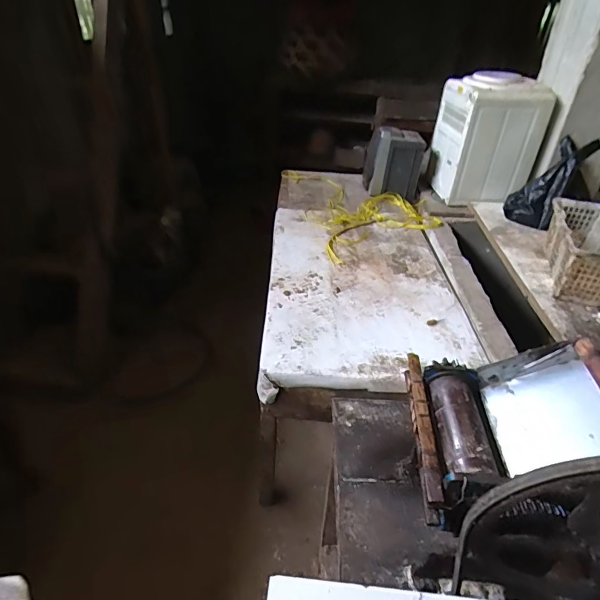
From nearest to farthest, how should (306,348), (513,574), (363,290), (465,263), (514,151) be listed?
1. (513,574)
2. (306,348)
3. (363,290)
4. (465,263)
5. (514,151)

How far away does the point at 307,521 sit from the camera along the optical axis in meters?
1.242

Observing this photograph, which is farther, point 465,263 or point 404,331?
point 465,263

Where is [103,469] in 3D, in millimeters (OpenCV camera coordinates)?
(-639, 553, 1316)

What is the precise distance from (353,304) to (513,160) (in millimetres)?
926

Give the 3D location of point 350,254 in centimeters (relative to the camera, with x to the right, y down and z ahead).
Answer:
(17.2, -15.4, 136.1)

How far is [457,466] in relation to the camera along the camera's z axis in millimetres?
467

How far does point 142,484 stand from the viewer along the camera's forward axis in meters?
1.326

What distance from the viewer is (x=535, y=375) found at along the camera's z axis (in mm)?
553

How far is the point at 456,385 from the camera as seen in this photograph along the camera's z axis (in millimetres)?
553

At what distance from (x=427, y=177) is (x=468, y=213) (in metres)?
0.368

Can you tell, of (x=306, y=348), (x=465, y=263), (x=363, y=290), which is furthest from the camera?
(x=465, y=263)

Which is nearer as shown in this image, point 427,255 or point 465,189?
point 427,255

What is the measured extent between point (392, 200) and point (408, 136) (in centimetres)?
26.3

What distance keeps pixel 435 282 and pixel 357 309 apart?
29.3 cm

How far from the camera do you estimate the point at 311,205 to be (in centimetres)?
168.1

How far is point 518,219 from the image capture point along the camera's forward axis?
4.872 ft

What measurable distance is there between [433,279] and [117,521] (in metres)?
1.228

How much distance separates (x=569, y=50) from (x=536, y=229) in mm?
628

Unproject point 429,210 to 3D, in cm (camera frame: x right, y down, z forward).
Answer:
(52.2, -36.0, 162.6)

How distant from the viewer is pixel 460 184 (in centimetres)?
158.7

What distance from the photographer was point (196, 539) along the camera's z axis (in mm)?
1249

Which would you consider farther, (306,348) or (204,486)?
(204,486)
